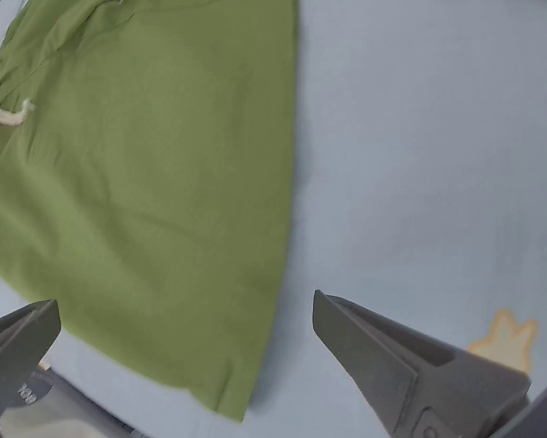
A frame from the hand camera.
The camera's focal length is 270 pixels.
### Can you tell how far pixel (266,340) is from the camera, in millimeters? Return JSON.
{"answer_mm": 122}

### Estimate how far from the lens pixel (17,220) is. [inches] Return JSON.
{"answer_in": 7.3}

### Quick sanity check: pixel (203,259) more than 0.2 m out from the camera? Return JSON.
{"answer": false}

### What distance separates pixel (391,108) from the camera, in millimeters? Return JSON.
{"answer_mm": 115}

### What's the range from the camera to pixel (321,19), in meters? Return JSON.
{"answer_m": 0.123}

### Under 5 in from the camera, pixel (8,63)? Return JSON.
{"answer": false}

